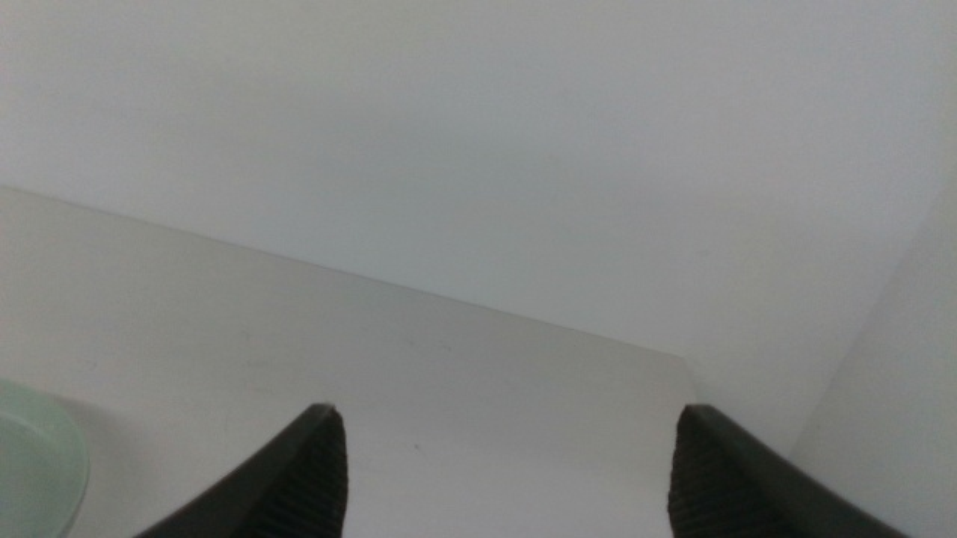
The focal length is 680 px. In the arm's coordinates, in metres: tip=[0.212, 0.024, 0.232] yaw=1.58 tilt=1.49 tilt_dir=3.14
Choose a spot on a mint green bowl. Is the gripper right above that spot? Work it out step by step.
Mint green bowl: at (45, 461)
Spot straight below the gripper: below the image
Error right in the image ~ -0.198 m
Error up in the image ~ 0.196 m
Image right, in the arm's axes = (cos(yaw), sin(yaw)) = (cos(1.58), sin(1.58)) = (-0.009, 1.000)
Image up, in the arm's axes = (-sin(yaw), cos(yaw)) = (-1.000, -0.009)
Move = error right * image right + error up * image up = -0.198 * (-0.009, 1.000) + 0.196 * (-1.000, -0.009) = (-0.194, -0.200) m
Target = tip + move = (0.212, 0.024) + (-0.194, -0.200) = (0.018, -0.176) m
Length of the move = sqrt((-0.194)**2 + (-0.200)**2) = 0.279 m
Lined up (within 0.02 m)? 0.279 >= 0.02, so no
